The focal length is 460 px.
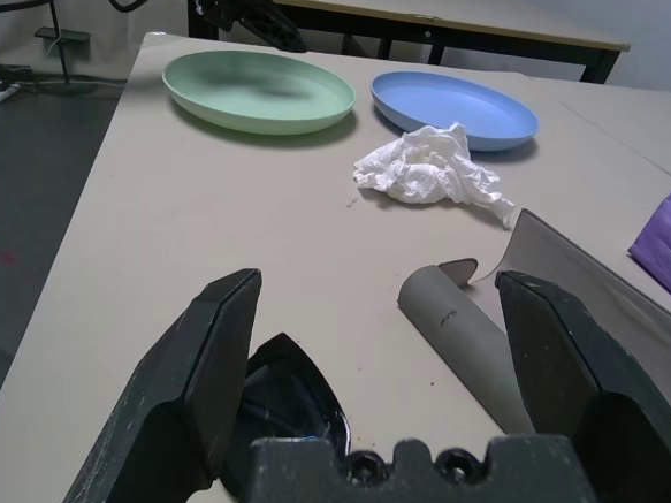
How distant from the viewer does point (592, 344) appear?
88 mm

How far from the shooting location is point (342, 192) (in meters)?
0.356

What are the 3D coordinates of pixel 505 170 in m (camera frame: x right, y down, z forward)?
(0.166, -0.079, 0.445)

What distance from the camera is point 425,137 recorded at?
355 millimetres

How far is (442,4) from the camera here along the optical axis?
1.279m

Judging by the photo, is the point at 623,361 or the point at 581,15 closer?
the point at 623,361

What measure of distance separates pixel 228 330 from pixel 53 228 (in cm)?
159.8

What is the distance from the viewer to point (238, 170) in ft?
1.161

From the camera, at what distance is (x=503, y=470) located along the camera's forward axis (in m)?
0.059

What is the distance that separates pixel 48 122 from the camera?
197.6 cm

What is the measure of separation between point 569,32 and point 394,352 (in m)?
1.351

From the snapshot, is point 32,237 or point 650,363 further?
point 32,237

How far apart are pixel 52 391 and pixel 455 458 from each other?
18.3 cm

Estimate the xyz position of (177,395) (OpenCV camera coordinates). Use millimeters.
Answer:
(-27, 24, 77)

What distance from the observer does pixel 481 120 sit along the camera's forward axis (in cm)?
53.2

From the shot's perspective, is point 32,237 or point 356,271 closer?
point 356,271

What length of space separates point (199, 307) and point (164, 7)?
2.461m

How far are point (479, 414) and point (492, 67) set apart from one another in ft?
5.809

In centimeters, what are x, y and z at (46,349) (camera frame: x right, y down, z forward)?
(-12.8, 4.3, 19.9)

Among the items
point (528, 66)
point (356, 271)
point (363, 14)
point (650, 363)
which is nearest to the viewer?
point (650, 363)

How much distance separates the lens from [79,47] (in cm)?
217.2

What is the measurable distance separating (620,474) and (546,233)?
0.686ft

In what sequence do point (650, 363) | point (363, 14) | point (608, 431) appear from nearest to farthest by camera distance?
point (608, 431) < point (650, 363) < point (363, 14)
